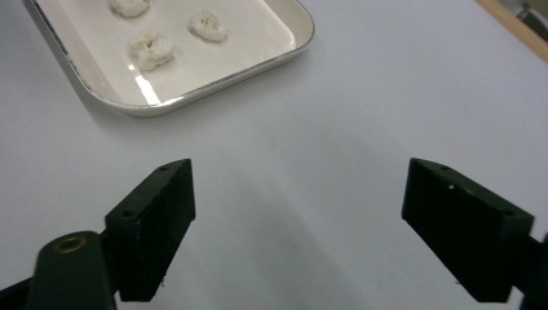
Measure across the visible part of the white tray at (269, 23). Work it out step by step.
True span: about 12.4 cm
Opposite edges: (63, 58), (291, 58)
Span in pixels = 291 - 63 = 228 px
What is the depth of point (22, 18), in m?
0.163
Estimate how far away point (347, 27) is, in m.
0.234
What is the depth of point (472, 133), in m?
0.214
